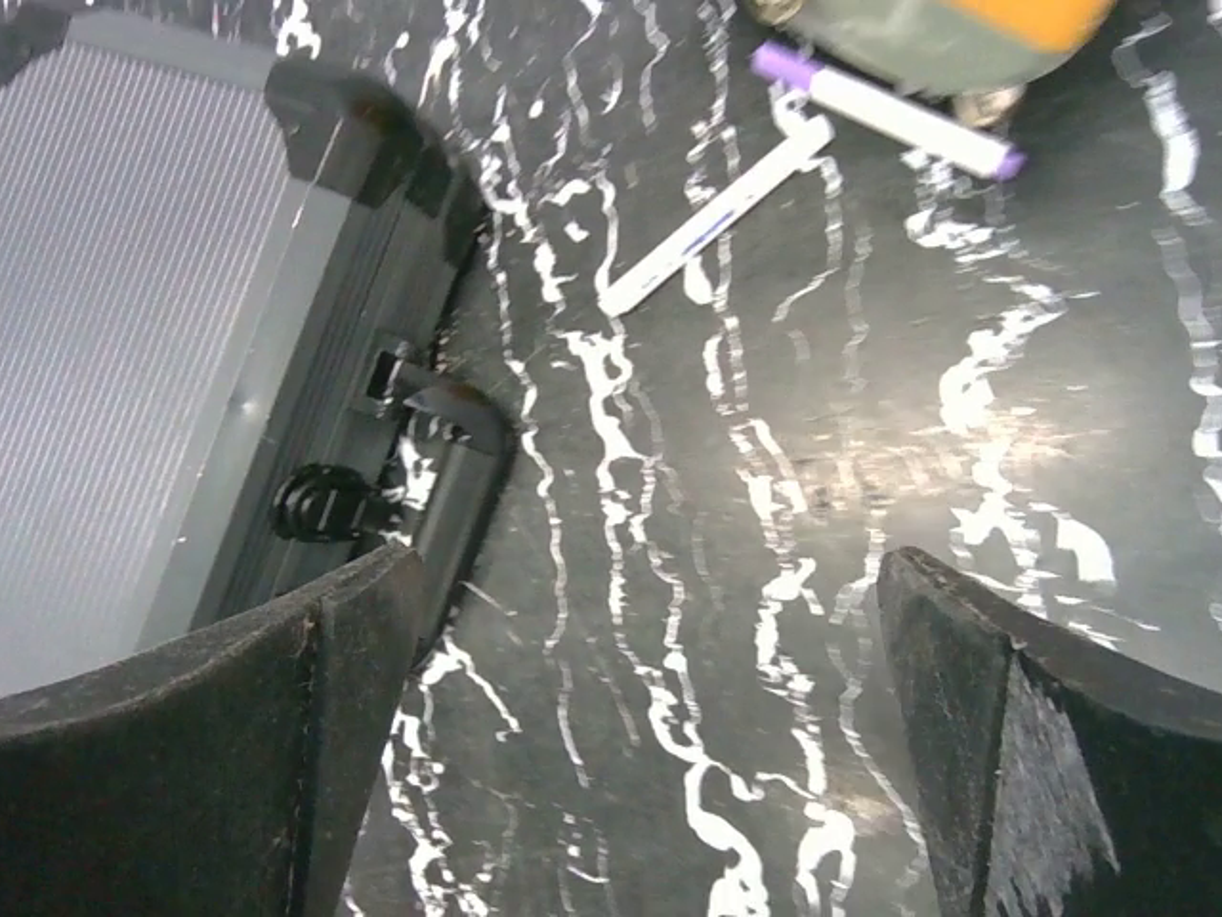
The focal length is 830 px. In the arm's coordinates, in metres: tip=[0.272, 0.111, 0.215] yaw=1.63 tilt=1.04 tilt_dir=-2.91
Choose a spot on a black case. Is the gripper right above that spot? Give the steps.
Black case: pixel (207, 214)
Where the gripper would land: (804, 575)
Error right in the picture ≈ -0.211 m
Error up in the picture ≈ 0.139 m
Picture right, in the arm's axes = (cos(yaw), sin(yaw)) = (cos(1.63), sin(1.63)) = (-0.059, 0.998)
Picture up, in the arm's axes = (-sin(yaw), cos(yaw)) = (-0.998, -0.059)
Move = error right × picture right + error up × picture up = -0.211 × (-0.059, 0.998) + 0.139 × (-0.998, -0.059) = (-0.126, -0.219) m
New position = tip + move = (0.272, 0.111) + (-0.126, -0.219) = (0.146, -0.108) m
Distance to move = √((-0.126)² + (-0.219)²) = 0.253 m
Lined up (within 0.02 m)? 0.253 ≥ 0.02, so no
